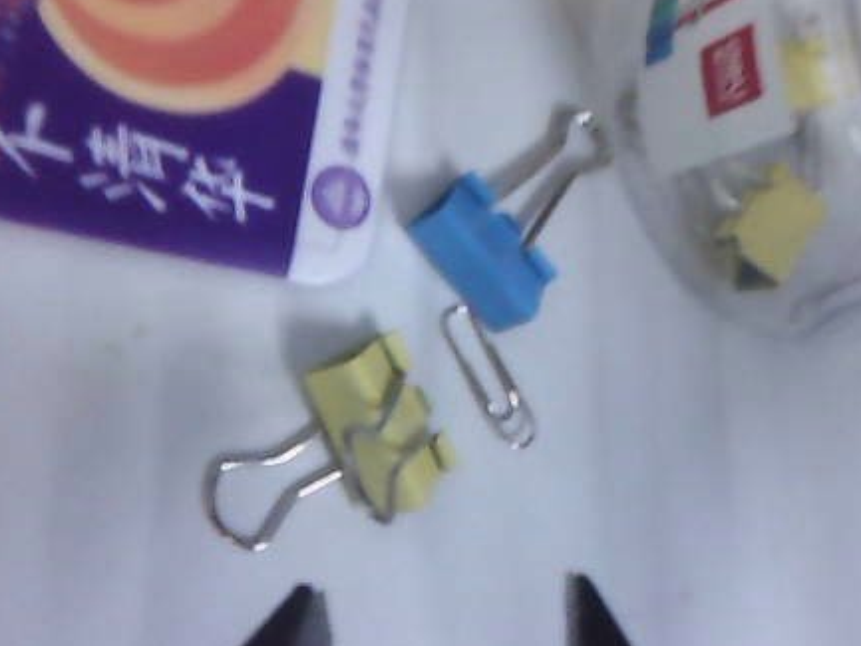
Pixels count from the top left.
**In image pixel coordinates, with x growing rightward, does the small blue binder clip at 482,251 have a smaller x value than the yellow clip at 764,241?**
Yes.

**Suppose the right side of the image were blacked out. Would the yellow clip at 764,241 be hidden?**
Yes.

